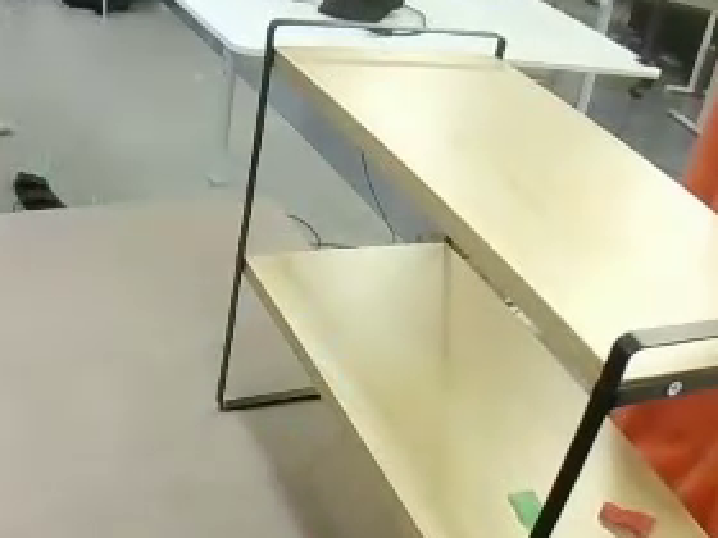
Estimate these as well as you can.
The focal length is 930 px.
The distance from the camera to the spot at pixel (306,439) is 82 cm.
The shelf seen at (503,260) sits 44 cm from the camera.
The spot at pixel (188,44) lies at roughly 456 cm from the camera.
The spot at pixel (357,277) is at a depth of 76 cm.
As far as I can tell, the spot at pixel (396,295) is 74 cm from the camera.
The 3D distance between the spot at pixel (88,8) and the shelf seen at (503,260) comes to 495 cm.
Checking the spot at pixel (88,8) against the spot at pixel (598,239), the one with less depth is the spot at pixel (598,239).
